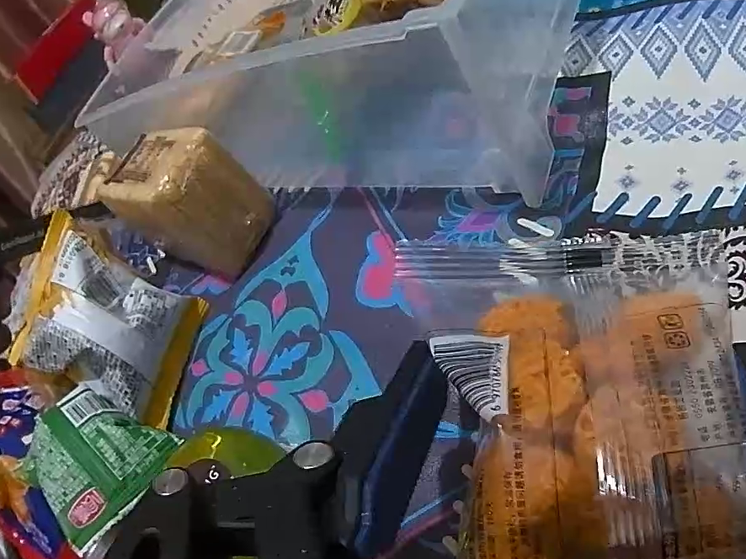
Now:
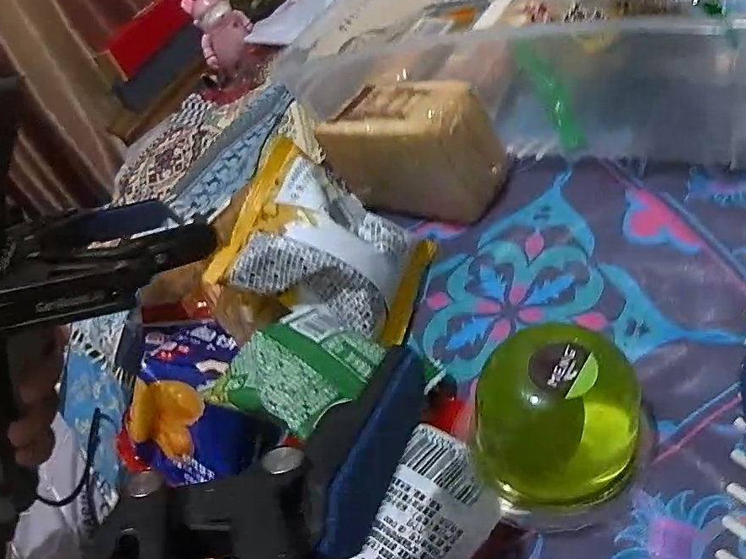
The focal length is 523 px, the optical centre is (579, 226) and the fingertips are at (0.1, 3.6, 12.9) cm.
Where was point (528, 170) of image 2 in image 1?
[296, 207]
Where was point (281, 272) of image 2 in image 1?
[57, 353]
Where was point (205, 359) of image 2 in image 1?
[29, 432]
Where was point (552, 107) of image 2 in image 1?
[323, 130]
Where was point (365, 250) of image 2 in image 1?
[116, 327]
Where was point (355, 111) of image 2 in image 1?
[124, 169]
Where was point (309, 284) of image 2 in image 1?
[83, 362]
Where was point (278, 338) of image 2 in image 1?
[50, 423]
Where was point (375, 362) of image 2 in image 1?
[120, 447]
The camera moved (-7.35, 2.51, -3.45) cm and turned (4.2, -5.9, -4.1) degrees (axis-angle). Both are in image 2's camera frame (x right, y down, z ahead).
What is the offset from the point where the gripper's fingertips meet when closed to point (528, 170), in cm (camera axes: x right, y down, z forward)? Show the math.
Same point in image 1: (296, 207)
Lens distortion: too large to triangulate
Depth ≈ 23.6 cm
Right of the camera = (x - centre x) · depth / focal length = (528 - 579) · 23.6 / 523 = -2.3 cm
Down from the camera = (y - centre y) · depth / focal length = (170 - 226) · 23.6 / 523 = -2.5 cm
From the fingertips = (right, down, depth) - fingertips = (-2.3, -2.5, 23.6) - (0.1, 3.6, 12.9) = (-2.4, -6.1, 10.7) cm
Is that point where the fingertips would close? no
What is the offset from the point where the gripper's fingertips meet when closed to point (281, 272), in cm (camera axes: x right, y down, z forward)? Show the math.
Same point in image 1: (57, 353)
Lens distortion: too large to triangulate
Depth ≈ 15.9 cm
Right of the camera ≈ -10.3 cm
Down from the camera ≈ 1.6 cm
From the fingertips = (right, down, depth) - fingertips = (-10.3, 1.6, 15.9) - (0.1, 3.6, 12.9) = (-10.4, -2.0, 3.0) cm
Is that point where the fingertips would close? no
